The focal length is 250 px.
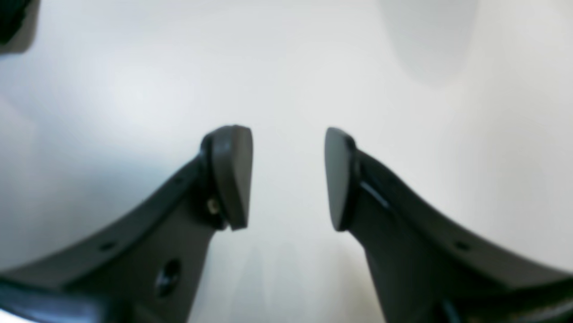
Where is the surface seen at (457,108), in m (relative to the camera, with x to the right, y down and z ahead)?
(0.159, -0.050, 0.229)

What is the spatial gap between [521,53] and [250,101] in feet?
0.947

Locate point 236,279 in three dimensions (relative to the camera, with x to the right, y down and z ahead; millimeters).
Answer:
(-36, 83, 174)

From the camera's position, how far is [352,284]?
0.602 ft

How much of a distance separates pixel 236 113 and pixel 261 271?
0.123 m

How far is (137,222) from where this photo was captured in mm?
63

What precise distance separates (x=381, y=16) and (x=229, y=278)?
10.63 inches

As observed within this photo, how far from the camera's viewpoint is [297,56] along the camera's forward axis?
219 mm

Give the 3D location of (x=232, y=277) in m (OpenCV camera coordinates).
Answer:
(-0.039, 0.082, 0.174)

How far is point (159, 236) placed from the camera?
0.206 feet

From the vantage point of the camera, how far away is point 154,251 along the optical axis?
0.200ft

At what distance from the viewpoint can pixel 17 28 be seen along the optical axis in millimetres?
193

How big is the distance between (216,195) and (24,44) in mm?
236

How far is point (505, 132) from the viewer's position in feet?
0.756

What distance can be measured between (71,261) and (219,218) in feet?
0.161

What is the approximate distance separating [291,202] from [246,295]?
7.2cm

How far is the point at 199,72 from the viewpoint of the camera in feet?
0.670

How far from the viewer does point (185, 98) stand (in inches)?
7.80
